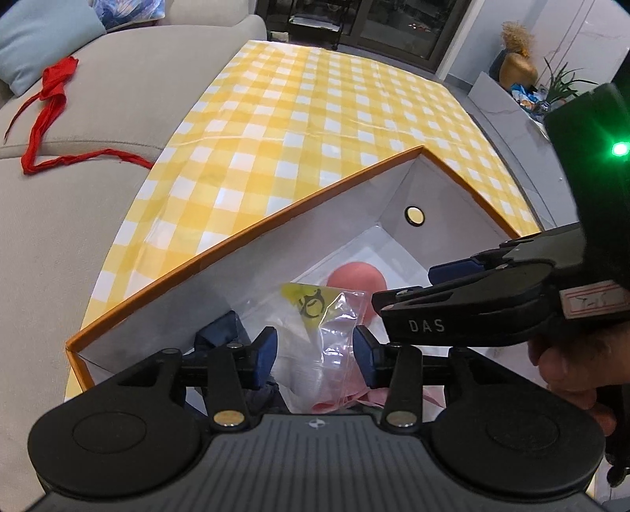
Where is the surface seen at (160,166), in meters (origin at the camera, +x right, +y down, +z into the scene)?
(-0.191, -0.118, 0.309)

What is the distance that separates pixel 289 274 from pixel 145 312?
0.440 ft

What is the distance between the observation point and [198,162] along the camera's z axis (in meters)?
0.315

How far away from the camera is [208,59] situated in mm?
493

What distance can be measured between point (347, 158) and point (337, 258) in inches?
6.67

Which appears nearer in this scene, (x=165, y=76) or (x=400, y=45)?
(x=165, y=76)

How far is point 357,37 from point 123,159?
2.428 m

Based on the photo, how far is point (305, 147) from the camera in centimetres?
37.4

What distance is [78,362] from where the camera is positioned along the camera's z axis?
0.310 feet

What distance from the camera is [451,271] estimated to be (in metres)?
0.205

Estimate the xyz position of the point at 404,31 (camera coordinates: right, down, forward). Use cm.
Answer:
(77.7, -204.3, 190.1)

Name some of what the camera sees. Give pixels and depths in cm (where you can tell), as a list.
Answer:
- red ribbon (47, 106)
- yellow-and-white checked cloth (334, 110): 45.1 cm
- yellow tag (315, 315)
- ball (356, 284)
- beige sofa (59, 204)
- blue cushion (43, 36)

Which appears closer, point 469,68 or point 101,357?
point 101,357

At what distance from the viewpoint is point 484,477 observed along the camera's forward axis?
1.46 inches

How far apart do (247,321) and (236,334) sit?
30mm

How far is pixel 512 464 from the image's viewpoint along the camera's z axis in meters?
0.038

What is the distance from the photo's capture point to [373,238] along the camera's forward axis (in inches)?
12.39

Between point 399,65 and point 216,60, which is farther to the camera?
point 399,65
